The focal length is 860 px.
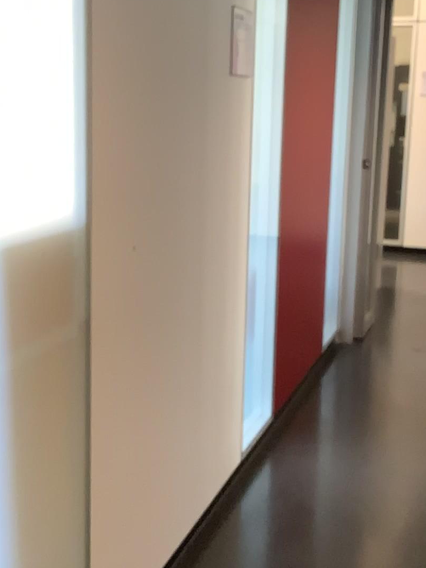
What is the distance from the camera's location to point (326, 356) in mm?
4875

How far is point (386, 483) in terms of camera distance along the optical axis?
3257 mm

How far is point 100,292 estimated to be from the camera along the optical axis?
1983 millimetres

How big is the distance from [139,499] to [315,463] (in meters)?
1.24

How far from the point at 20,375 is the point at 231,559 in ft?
4.27

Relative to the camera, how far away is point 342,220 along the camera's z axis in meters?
4.85

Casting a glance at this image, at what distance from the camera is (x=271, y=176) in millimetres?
3421

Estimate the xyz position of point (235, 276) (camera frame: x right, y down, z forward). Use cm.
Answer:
(8, -3, 306)

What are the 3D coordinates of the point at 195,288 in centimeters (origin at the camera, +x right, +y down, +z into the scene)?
(-5, 1, 264)

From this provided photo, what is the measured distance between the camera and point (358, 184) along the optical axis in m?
4.97

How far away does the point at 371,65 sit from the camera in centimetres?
493

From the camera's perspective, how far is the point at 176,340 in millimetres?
2507

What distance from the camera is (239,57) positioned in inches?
113

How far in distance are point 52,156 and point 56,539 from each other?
2.76 ft

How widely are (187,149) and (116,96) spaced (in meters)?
0.51

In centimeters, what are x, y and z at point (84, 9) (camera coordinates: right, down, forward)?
(-27, -58, 179)
